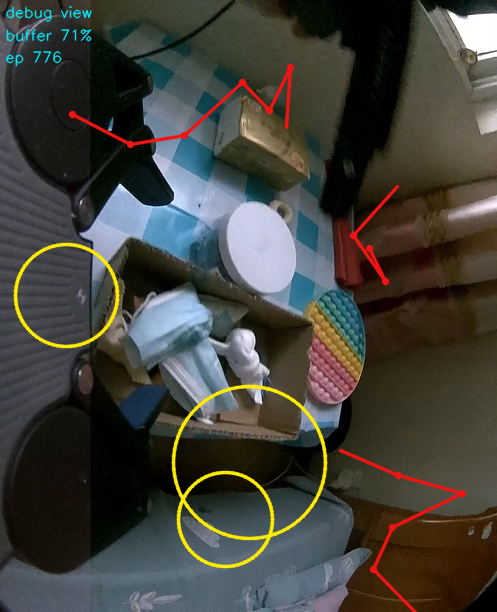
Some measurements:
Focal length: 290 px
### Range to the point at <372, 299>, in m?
0.688

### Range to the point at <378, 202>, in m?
0.666

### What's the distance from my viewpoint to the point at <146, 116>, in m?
0.288

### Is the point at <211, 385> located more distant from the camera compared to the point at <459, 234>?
No.

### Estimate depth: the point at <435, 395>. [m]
0.804

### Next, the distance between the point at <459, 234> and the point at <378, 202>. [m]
0.280

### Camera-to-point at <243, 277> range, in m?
0.262

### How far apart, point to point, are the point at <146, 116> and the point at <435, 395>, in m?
1.148

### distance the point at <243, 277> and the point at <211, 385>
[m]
0.104

